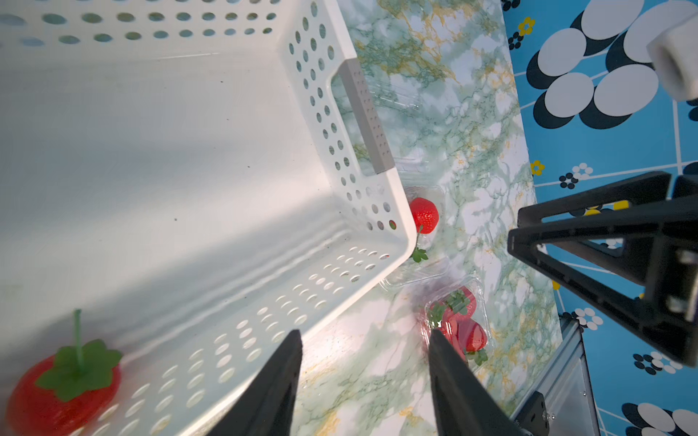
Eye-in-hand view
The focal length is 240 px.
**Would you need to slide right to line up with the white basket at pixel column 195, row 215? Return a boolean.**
false

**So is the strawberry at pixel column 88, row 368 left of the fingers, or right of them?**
left

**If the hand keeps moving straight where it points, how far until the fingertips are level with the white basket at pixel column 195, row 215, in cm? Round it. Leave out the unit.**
10

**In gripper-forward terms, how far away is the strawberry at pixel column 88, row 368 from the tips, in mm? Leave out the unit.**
20

